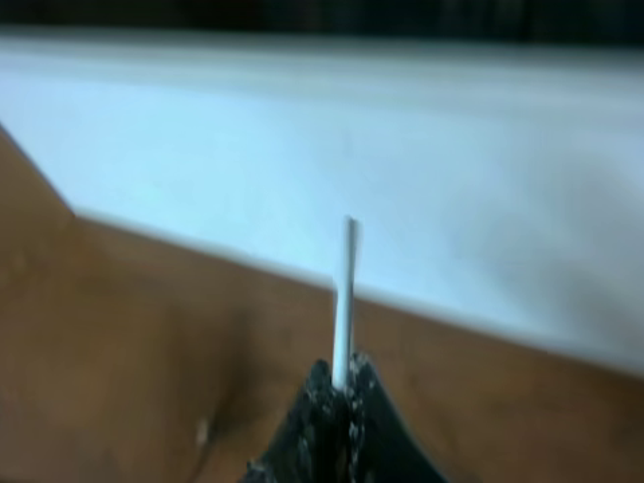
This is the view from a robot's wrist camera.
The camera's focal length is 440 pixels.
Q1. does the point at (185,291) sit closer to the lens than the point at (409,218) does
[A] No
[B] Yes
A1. A

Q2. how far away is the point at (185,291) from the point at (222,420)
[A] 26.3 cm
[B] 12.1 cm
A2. A

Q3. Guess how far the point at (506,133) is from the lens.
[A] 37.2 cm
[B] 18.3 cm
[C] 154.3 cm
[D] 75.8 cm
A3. A

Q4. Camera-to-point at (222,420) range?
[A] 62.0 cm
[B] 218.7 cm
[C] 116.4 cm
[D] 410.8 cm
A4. A

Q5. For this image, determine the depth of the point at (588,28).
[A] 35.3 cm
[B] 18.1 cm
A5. A

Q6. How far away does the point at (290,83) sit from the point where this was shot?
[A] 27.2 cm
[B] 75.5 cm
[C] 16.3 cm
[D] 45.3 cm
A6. D

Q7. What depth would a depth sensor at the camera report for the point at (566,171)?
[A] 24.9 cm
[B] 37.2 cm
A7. B

